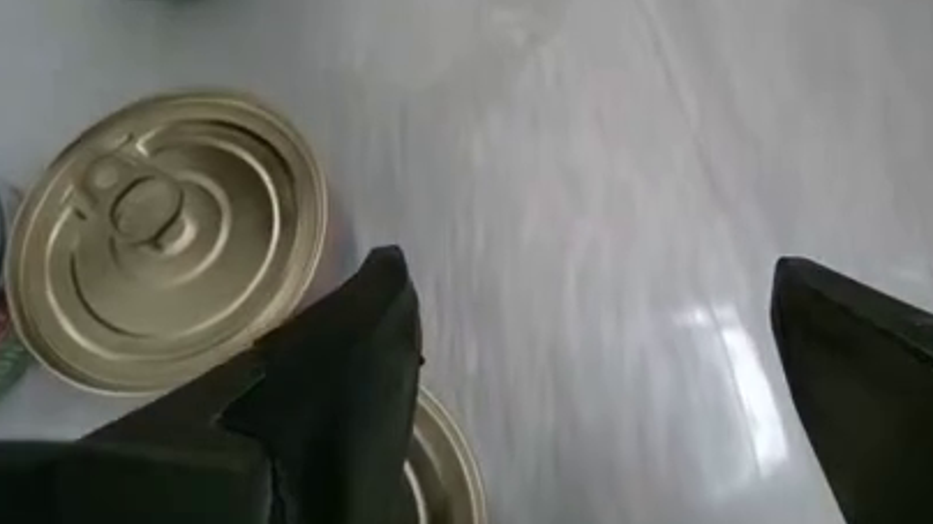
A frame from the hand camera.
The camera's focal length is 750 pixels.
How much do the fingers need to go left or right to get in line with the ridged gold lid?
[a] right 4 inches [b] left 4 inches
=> b
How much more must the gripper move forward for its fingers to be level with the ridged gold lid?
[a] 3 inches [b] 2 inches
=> a
